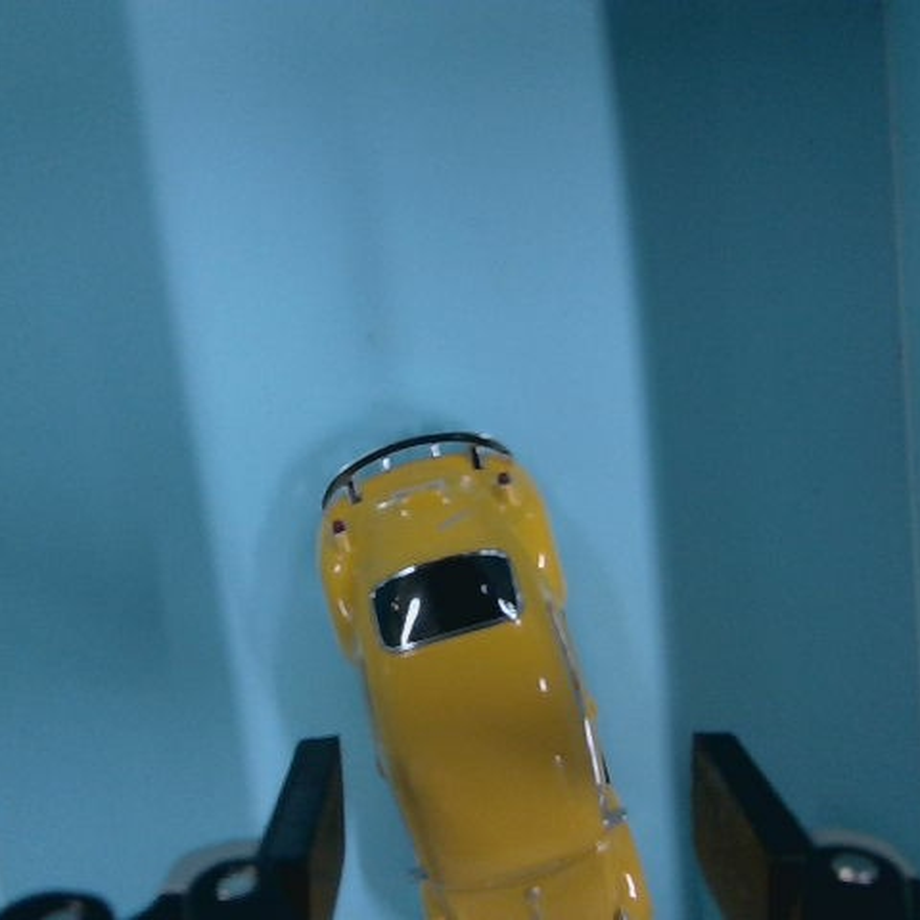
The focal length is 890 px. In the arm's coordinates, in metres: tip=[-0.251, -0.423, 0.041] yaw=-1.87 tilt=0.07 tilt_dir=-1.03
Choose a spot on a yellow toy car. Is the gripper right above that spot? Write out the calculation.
Yellow toy car: at (441, 575)
Spot straight below the gripper: (512, 775)
Offset right in the image ≈ -0.012 m
Offset up in the image ≈ 0.037 m
Image right, in the arm's axes = (cos(yaw), sin(yaw)) = (cos(-1.87), sin(-1.87)) = (-0.295, -0.956)
Image up, in the arm's axes = (-sin(yaw), cos(yaw)) = (0.956, -0.295)
Move = offset right × image right + offset up × image up = -0.012 × (-0.295, -0.956) + 0.037 × (0.956, -0.295) = (0.039, 0.001) m
Goal = tip + move = (-0.251, -0.423) + (0.039, 0.001) = (-0.212, -0.422) m
Length of the move = √(0.039² + 0.001²) = 0.039 m
Lined up (within 0.02 m)? 0.039 ≥ 0.02, so no
